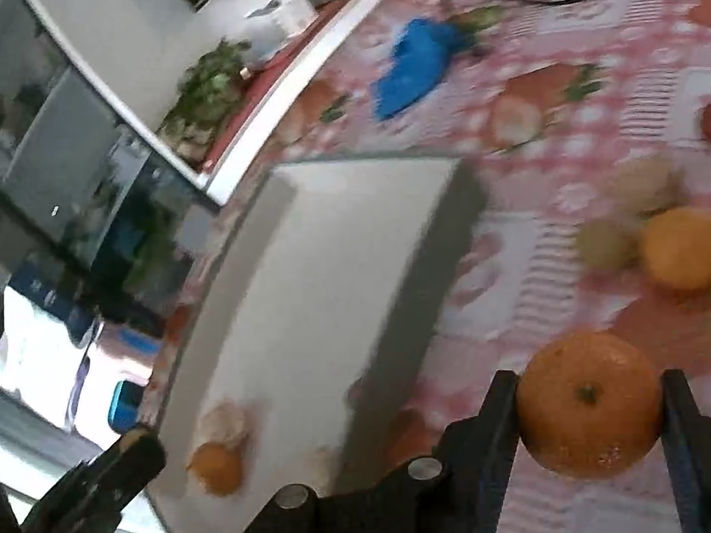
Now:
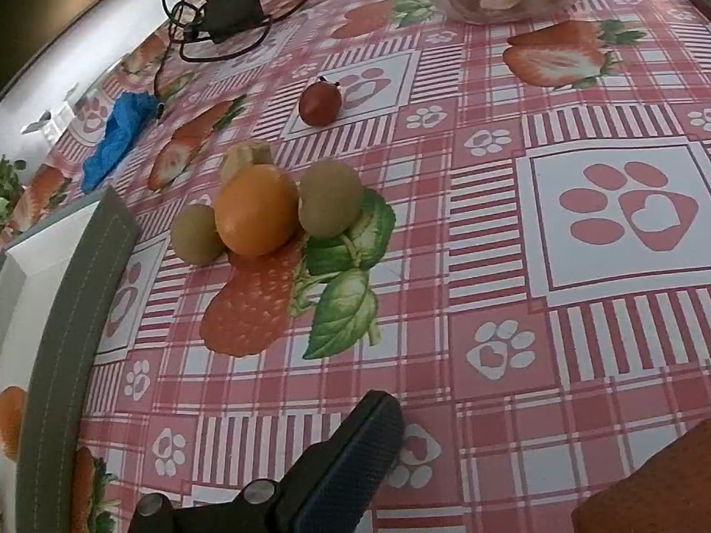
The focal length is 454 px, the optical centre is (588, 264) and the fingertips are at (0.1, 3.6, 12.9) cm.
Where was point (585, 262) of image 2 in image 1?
out of view
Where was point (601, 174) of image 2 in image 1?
out of view
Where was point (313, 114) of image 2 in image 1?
out of view
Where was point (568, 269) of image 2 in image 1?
out of view
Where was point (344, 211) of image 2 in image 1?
out of view
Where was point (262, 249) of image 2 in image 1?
[689, 286]
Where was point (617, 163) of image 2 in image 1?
out of view
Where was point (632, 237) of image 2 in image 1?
out of view
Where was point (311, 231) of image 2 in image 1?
out of view
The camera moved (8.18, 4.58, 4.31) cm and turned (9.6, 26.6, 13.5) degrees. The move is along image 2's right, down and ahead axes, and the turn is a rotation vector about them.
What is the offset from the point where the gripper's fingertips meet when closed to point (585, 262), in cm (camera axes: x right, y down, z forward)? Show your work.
In image 1: out of view, so can't triangulate
Depth by eye ≈ 14.2 cm
Right of the camera = (x - centre x) × depth / focal length = (585 - 588) × 14.2 / 454 = -0.1 cm
Down from the camera = (y - centre y) × depth / focal length = (262 - 264) × 14.2 / 454 = -0.1 cm
From the fingertips = (right, down, depth) - fingertips = (-0.1, -0.1, 14.2) - (0.1, 3.6, 12.9) = (-0.2, -3.7, 1.3) cm
Would closing now pinch that exact spot? no
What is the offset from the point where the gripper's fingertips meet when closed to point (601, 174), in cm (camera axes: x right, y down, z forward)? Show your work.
In image 1: out of view, so can't triangulate
Depth by eye ≈ 16.7 cm
Right of the camera = (x - centre x) × depth / focal length = (601 - 588) × 16.7 / 454 = 0.5 cm
Down from the camera = (y - centre y) × depth / focal length = (174 - 264) × 16.7 / 454 = -3.3 cm
From the fingertips = (right, down, depth) - fingertips = (0.5, -3.3, 16.7) - (0.1, 3.6, 12.9) = (0.4, -6.9, 3.8) cm
Would closing now pinch that exact spot? no
